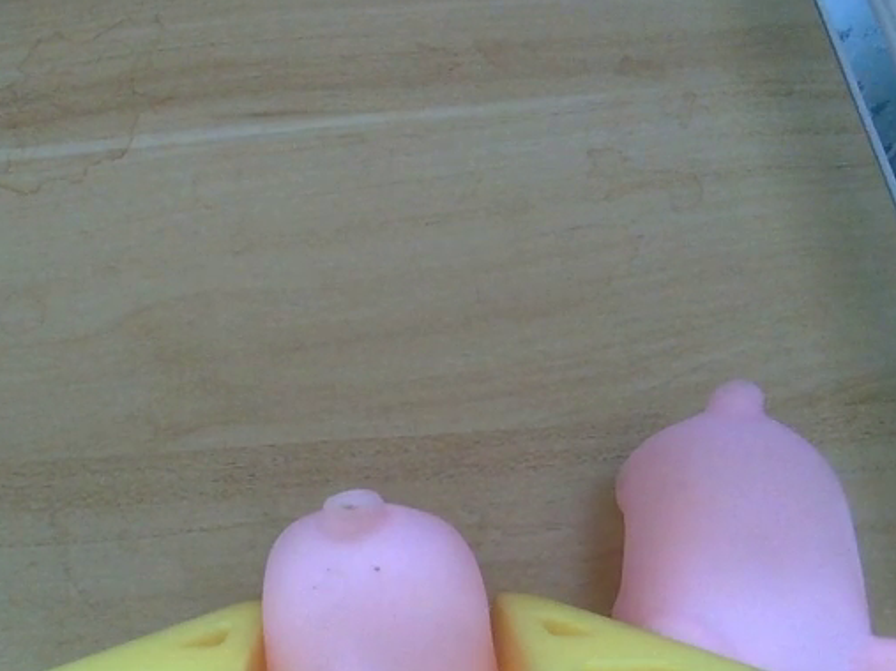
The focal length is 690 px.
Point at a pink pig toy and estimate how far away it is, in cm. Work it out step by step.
Position in the image: (382, 668)
Edges: (266, 644), (492, 639)
Size in the image = √((492 - 266)² + (644 - 639)²) = 226 px
Real size ≈ 2.7 cm
Distance from the camera = focal length × real size / size in the image = 690 × 2.7 / 226 = 8.2 cm
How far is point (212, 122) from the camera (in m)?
0.15
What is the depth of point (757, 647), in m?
0.08
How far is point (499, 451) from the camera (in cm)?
11.6
